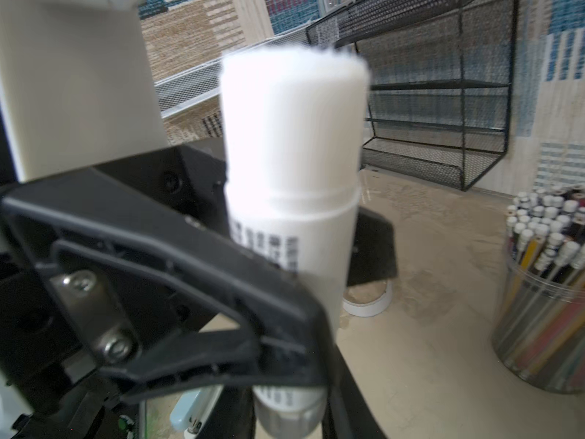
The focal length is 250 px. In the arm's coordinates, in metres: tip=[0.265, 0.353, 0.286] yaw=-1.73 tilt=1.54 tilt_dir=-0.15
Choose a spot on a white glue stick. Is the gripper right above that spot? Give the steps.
White glue stick: at (313, 138)
Where the gripper would land: below the picture
Offset right in the picture ≈ 0.030 m
Offset up in the picture ≈ -0.025 m (measured in the arm's xy plane; from this camera angle, the point appears above the landing spot)
Picture right, in the arm's axes = (cos(yaw), sin(yaw)) = (cos(-1.73), sin(-1.73)) = (-0.159, -0.987)
Picture up, in the arm's axes = (-sin(yaw), cos(yaw)) = (0.987, -0.159)
Move = offset right × picture right + offset up × picture up = 0.030 × (-0.159, -0.987) + (-0.025) × (0.987, -0.159) = (-0.029, -0.026) m
Goal = tip + move = (0.265, 0.353) + (-0.029, -0.026) = (0.236, 0.327) m
Distance to move = √((-0.029)² + (-0.026)²) = 0.039 m
Lined up (within 0.02 m)? 0.039 ≥ 0.02, so no
